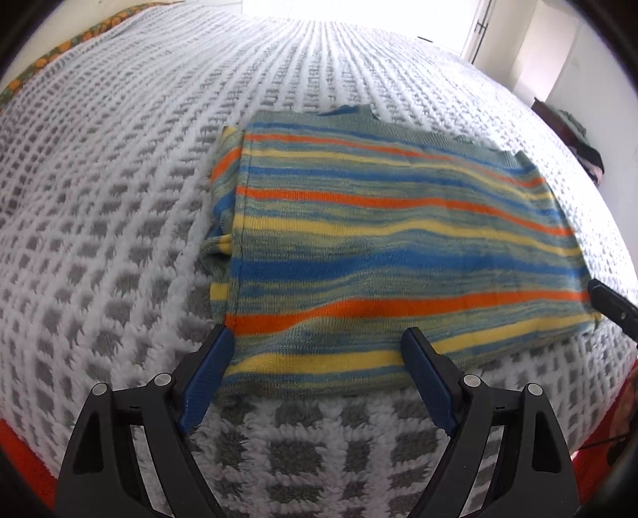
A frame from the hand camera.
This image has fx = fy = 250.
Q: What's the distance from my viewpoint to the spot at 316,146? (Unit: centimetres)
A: approx. 18.8 cm
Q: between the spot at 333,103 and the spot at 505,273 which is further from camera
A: the spot at 333,103
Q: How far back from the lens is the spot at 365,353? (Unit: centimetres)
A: approx. 11.5 cm
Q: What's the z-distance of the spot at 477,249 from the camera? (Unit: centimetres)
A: approx. 15.1 cm
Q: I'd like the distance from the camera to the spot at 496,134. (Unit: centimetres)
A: approx. 32.3 cm
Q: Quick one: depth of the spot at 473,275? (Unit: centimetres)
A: approx. 14.4 cm
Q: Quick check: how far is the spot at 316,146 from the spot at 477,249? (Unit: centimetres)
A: approx. 15.3 cm
